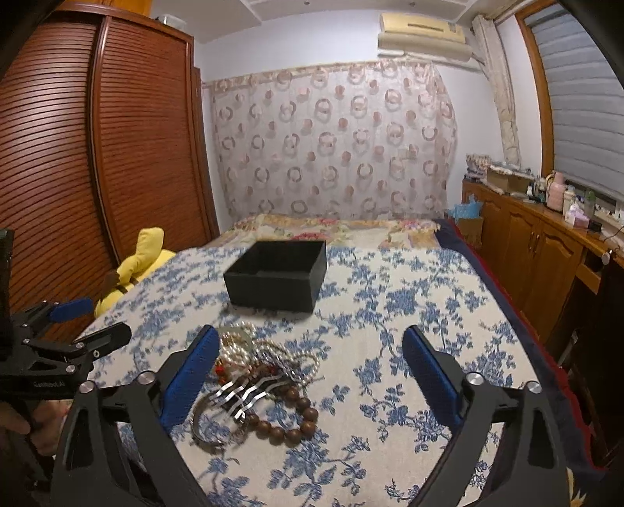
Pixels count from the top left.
Question: From the viewpoint of this shot, is the spot at x=198, y=260 under 90 centimeters away?
Answer: Yes.

Question: Which one is farther, camera-wise: the spot at x=249, y=151 or the spot at x=137, y=132?
Answer: Of the pair the spot at x=249, y=151 and the spot at x=137, y=132, the one farther out is the spot at x=249, y=151.

Question: Please tell me the depth of the spot at x=111, y=307 as seen from the camera. A rough figure will do.
Answer: Looking through the camera, the spot at x=111, y=307 is about 35 centimeters away.

Question: Which sits closer to the camera, the spot at x=502, y=264 or the spot at x=270, y=70, in this frame?
Answer: Weighing the spot at x=502, y=264 against the spot at x=270, y=70 for camera distance, the nearer is the spot at x=502, y=264.

Question: Camera distance of the spot at x=367, y=204? A rough figure will do.
Answer: From the viewpoint of this photo, the spot at x=367, y=204 is 216 centimeters away.

